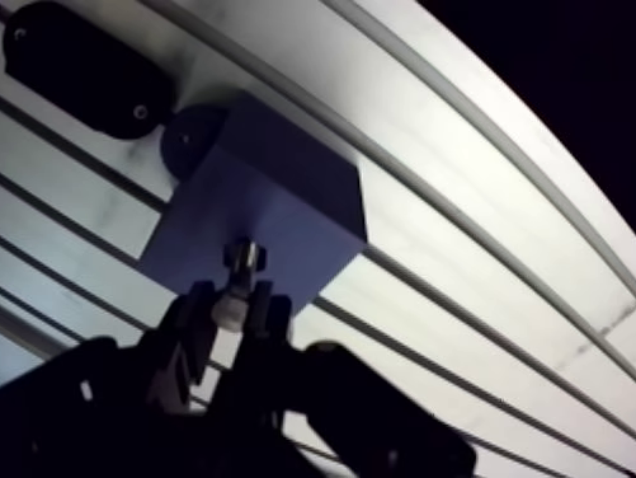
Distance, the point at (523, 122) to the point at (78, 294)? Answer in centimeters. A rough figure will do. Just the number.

31

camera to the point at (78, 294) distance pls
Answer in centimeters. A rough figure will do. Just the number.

31

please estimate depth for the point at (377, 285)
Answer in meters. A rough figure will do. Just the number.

0.30

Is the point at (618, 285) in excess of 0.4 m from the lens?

nope

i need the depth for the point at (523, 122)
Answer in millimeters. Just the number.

239

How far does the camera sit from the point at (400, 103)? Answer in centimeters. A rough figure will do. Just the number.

24

